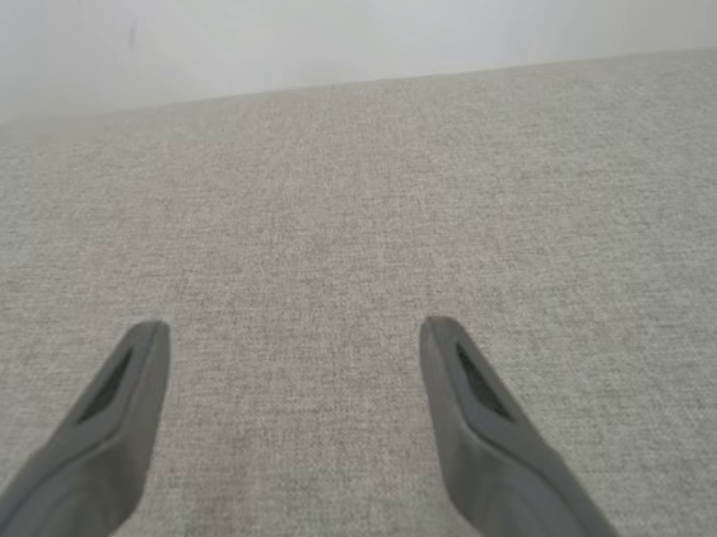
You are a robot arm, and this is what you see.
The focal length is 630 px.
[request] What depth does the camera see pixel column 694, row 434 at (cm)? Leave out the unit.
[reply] 13.8
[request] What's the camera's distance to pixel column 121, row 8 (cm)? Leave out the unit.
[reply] 50.1
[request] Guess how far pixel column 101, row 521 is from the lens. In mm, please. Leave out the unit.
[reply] 77
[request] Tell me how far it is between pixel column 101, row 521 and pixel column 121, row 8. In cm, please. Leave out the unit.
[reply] 51.0
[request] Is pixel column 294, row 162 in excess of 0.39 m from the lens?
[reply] no
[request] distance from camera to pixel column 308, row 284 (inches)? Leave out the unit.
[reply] 7.3
